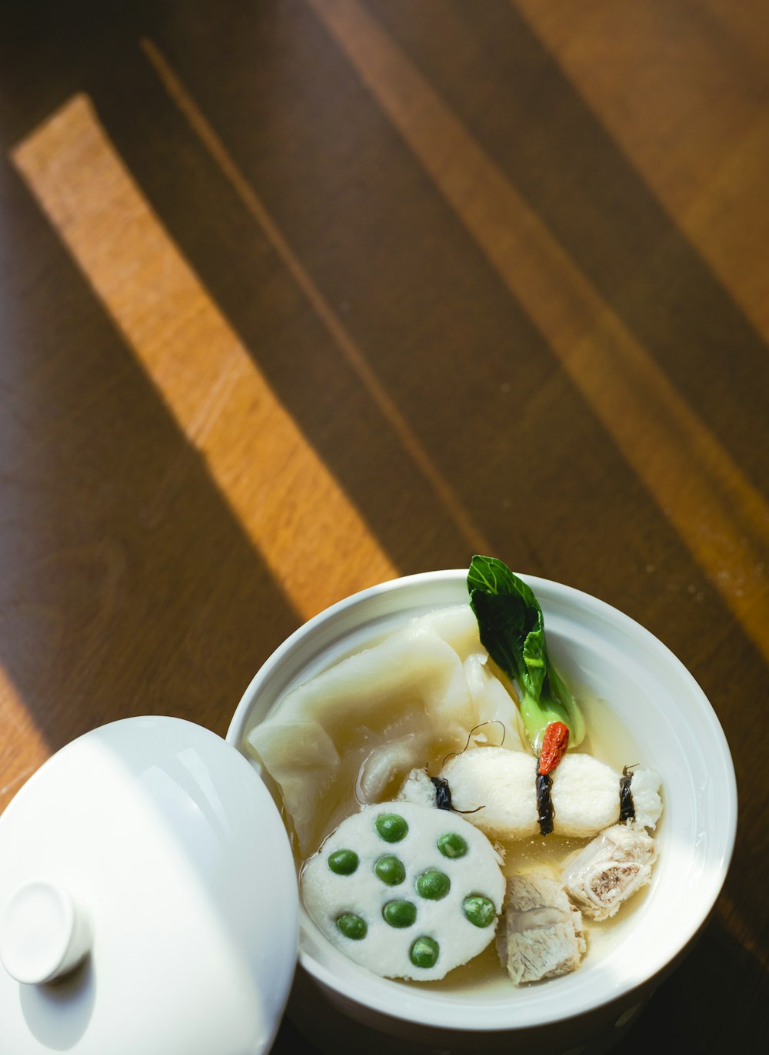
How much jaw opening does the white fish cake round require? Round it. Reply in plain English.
Around 5 centimetres, I'd say.
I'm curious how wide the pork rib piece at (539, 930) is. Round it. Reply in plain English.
Around 2 centimetres, I'd say.
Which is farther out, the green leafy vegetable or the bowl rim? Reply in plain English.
That would be the green leafy vegetable.
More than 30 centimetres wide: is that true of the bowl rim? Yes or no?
No
